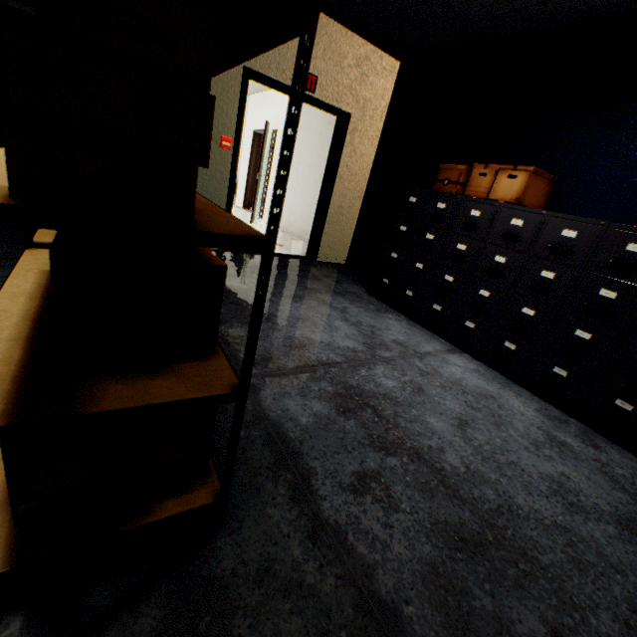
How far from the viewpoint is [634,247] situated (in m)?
2.06

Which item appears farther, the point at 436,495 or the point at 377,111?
the point at 377,111

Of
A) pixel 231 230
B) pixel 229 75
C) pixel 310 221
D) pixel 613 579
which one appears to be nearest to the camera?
pixel 231 230

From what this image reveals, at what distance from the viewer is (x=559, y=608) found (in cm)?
107

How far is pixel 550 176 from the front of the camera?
8.90 ft

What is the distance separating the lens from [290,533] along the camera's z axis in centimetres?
108

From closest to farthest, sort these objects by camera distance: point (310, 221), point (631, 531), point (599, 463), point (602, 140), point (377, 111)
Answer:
point (631, 531) < point (599, 463) < point (602, 140) < point (377, 111) < point (310, 221)

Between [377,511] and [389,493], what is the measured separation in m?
0.12

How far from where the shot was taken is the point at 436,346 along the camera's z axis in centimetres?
300

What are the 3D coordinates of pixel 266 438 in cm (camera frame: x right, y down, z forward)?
(-24, 55, 145)

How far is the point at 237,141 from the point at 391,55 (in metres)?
2.50

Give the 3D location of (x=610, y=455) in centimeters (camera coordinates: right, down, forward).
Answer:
(184, 86, 201)

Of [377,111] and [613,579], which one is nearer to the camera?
[613,579]

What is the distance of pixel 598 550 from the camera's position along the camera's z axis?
4.34 ft

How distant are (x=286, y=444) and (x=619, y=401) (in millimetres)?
2262

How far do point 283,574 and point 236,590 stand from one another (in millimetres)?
141

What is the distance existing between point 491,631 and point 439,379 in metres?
1.56

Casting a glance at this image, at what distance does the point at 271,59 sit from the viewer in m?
3.71

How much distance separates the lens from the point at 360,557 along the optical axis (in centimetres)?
107

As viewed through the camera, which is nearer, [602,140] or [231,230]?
[231,230]

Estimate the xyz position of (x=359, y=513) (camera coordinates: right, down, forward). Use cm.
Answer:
(16, 75, 122)

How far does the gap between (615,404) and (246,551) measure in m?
2.51

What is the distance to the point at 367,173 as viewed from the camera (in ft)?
16.5
